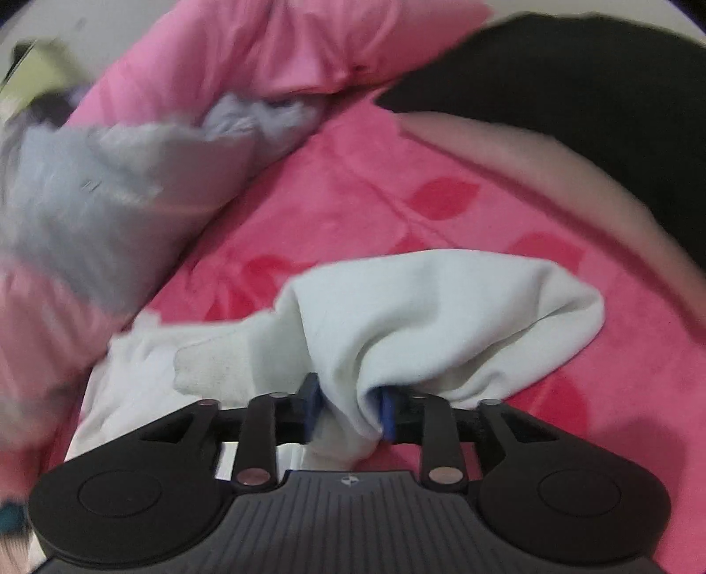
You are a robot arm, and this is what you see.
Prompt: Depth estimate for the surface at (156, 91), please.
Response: 292 mm

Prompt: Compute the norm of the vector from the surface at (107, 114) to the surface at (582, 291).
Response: 534 mm

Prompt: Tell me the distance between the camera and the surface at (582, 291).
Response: 123 mm

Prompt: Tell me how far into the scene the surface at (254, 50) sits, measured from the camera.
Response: 303 mm

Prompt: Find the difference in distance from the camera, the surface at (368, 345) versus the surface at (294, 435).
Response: 28 mm

